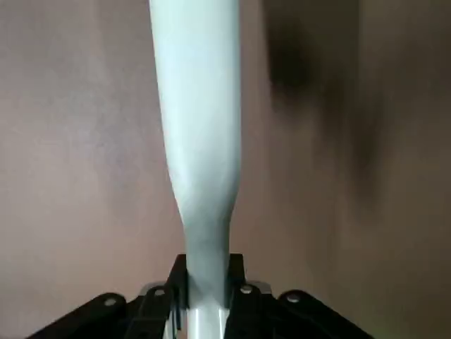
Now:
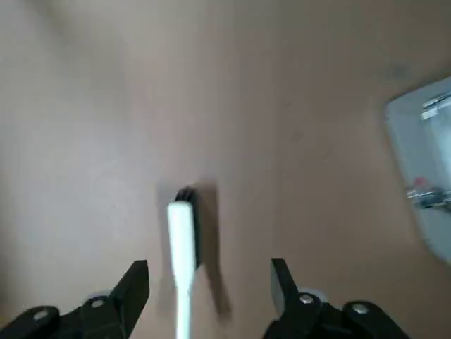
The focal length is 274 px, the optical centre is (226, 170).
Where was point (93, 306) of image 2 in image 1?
on the gripper
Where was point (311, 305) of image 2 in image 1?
on the gripper
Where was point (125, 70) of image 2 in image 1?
out of view
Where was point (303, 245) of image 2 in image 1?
[317, 146]
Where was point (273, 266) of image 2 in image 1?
on the gripper
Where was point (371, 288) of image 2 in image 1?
[427, 210]
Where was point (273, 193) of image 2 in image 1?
[262, 48]
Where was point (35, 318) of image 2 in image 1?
on the gripper
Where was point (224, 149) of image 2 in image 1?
out of view
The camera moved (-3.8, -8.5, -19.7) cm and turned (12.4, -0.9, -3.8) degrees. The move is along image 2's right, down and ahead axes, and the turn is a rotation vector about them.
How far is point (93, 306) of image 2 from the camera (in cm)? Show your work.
In image 1: it moves with the camera, so can't triangulate
Estimated depth ~ 9.9 cm
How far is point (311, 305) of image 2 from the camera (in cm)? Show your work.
In image 1: it moves with the camera, so can't triangulate
Estimated depth ~ 9.7 cm
